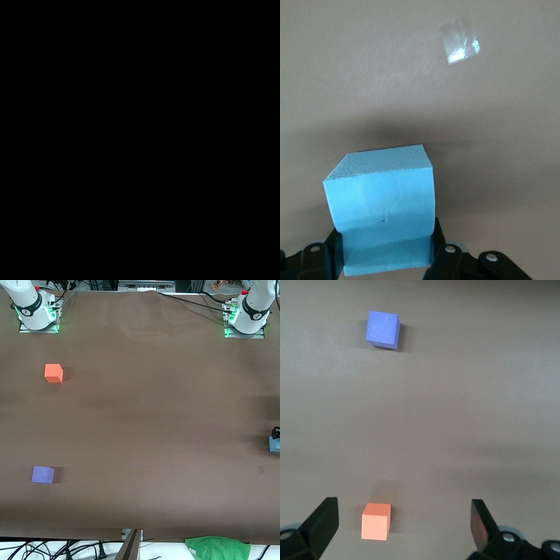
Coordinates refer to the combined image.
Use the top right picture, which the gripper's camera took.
Along the camera's viewing axis, the blue block at [381, 204] is 12.3cm out.
Along the camera's viewing axis, the point at [539, 66] is 18.3cm out.
Along the camera's viewing axis, the point at [393, 79] is 17.6cm out.
Along the camera's viewing axis, the point at [419, 42] is 17.2cm out.
Along the camera's viewing axis, the point at [414, 20] is 16.9cm out.
Along the camera's viewing axis, the point at [337, 56] is 16.9cm out.
Going straight from the blue block at [381, 204] to the point at [539, 66] covers 15.9cm.
Seen from the camera, the point at [557, 202] lies at a depth of 20.6cm.
